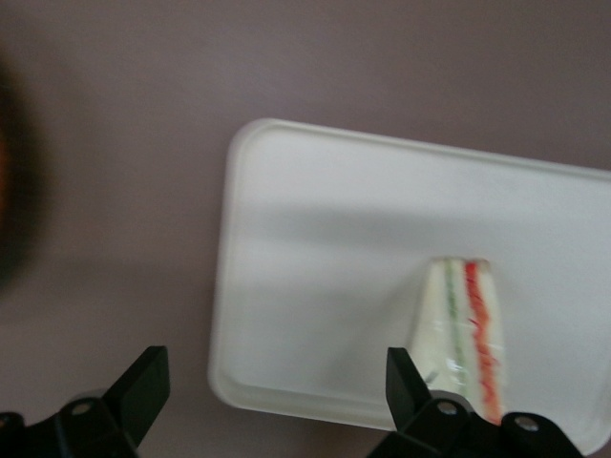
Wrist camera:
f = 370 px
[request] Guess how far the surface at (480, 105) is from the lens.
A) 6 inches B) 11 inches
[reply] B)
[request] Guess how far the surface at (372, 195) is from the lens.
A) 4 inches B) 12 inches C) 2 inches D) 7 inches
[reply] B)
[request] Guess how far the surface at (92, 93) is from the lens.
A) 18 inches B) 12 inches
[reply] B)
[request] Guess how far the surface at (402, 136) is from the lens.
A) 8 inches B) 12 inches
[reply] B)
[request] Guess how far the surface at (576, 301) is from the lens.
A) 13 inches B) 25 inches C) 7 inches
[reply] A)
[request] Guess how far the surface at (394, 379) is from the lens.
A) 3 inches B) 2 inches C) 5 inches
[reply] C)
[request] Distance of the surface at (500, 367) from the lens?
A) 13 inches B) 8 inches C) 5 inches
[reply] A)
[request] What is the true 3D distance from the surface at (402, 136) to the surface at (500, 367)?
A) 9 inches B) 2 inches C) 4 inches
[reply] A)
